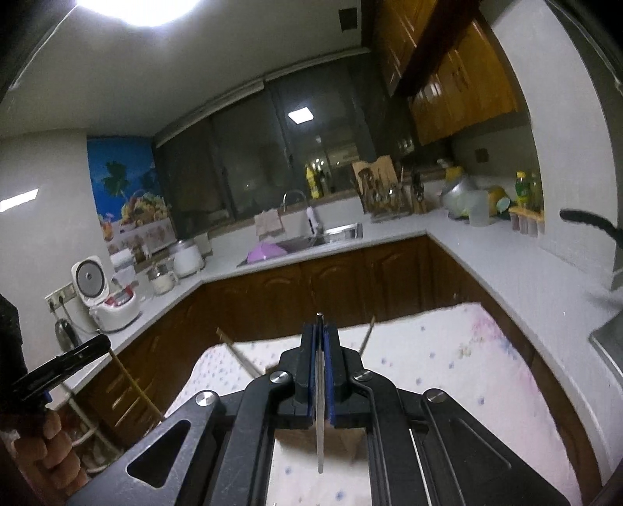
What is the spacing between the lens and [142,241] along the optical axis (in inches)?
66.90

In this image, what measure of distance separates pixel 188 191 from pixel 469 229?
7.647ft

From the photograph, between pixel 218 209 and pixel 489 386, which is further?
pixel 218 209

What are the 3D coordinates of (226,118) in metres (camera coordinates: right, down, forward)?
(-0.821, -1.361, 1.775)

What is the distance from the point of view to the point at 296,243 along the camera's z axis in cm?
167.9

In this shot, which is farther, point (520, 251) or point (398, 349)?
point (520, 251)

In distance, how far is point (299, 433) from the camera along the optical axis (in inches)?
11.26

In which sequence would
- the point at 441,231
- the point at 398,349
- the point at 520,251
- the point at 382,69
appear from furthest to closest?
the point at 382,69 > the point at 441,231 > the point at 520,251 > the point at 398,349

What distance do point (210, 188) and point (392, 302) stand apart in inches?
72.84

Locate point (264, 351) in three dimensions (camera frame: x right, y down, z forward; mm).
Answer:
(-140, 228, 617)

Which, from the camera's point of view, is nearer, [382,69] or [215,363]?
[215,363]

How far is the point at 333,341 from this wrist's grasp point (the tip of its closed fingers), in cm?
2.8

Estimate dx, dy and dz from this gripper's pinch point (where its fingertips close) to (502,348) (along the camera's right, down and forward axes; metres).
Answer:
(0.373, 0.127, 0.227)

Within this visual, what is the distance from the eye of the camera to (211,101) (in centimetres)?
165.5

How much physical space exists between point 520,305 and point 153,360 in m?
1.465

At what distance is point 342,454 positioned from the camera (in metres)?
0.278

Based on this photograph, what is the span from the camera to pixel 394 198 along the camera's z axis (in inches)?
57.80

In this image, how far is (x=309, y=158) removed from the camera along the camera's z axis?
1789 mm

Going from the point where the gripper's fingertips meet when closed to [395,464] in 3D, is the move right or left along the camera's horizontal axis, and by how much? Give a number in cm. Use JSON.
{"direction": "right", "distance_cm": 1.7}

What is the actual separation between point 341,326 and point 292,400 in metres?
1.407

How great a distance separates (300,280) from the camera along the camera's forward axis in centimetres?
136.8

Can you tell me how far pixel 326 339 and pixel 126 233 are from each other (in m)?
2.146

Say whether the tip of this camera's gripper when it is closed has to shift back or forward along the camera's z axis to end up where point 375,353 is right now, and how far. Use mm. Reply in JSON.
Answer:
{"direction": "forward", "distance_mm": 371}

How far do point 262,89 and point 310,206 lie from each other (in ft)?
3.873

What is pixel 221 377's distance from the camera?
550mm

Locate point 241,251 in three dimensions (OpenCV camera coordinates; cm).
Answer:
(-63.7, -13.8, 197.0)

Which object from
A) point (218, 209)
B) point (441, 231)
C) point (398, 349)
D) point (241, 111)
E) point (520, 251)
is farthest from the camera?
point (218, 209)
